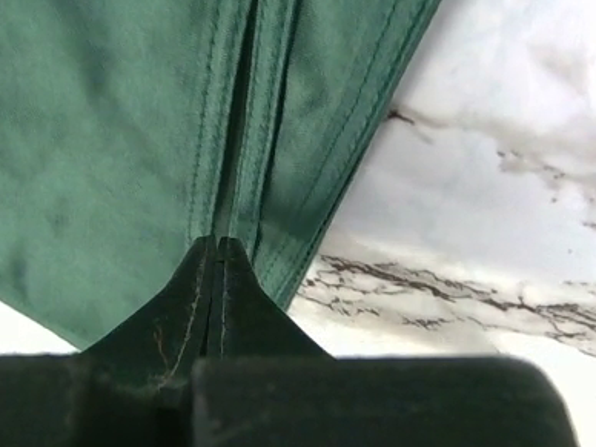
Question: Find the distance between the marble @ (535, 214) and the camera.
A. 5in
B. 10in
Answer: A

Question: side-to-side offset of the marble @ (535, 214) from fingertips
A. 3in to the right
B. 3in to the left
Answer: A

